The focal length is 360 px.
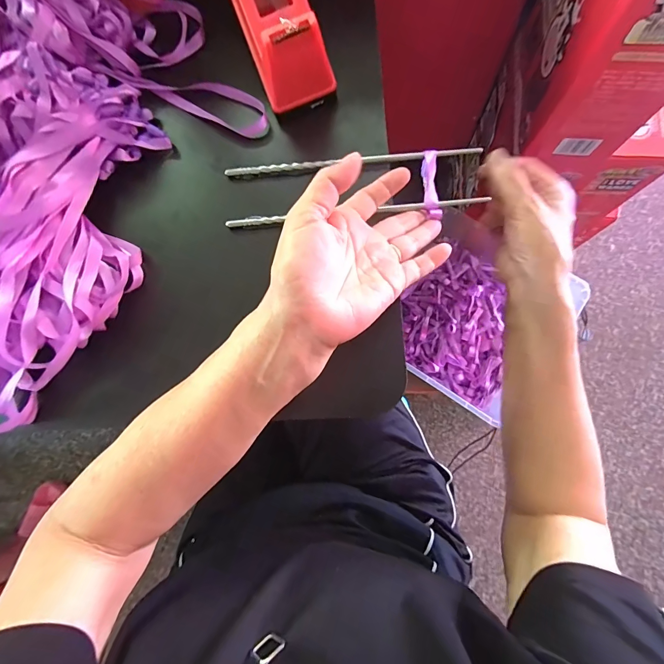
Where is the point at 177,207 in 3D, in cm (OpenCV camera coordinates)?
(-14.2, -11.5, 33.4)

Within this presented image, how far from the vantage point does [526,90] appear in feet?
1.536

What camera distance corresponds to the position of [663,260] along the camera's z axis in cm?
106.6

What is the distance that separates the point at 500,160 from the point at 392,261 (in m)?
0.153

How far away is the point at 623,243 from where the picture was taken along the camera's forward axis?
1.073m

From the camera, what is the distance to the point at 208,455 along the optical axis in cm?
24.2

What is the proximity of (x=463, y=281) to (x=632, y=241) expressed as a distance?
76.5cm

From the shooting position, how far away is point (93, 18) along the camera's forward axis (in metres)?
0.331

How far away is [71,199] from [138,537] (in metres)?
0.281

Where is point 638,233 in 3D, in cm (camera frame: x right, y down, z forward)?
(92.0, -29.5, 108.4)

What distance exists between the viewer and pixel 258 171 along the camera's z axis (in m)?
0.323

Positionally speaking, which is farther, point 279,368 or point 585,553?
point 585,553

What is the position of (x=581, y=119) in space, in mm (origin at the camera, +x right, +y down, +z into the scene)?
(276, -236, 401)

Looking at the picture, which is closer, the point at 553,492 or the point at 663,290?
the point at 553,492

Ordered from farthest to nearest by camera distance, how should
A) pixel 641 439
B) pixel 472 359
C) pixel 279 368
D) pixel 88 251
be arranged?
pixel 641 439, pixel 472 359, pixel 88 251, pixel 279 368

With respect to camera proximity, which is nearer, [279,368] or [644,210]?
[279,368]

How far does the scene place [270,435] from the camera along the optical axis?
492 millimetres

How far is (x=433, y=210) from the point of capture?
0.298m

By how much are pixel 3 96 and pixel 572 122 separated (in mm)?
556

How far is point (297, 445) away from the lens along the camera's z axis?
0.471 meters

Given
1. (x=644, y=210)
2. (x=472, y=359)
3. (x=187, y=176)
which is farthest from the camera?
(x=644, y=210)

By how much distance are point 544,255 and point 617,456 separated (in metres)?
0.974

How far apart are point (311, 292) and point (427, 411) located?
86.9 cm
